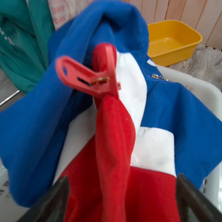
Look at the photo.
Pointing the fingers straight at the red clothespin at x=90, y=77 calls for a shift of 1.9 centimeters left and 6.4 centimeters up.
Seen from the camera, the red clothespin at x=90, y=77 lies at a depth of 8.5 centimeters.
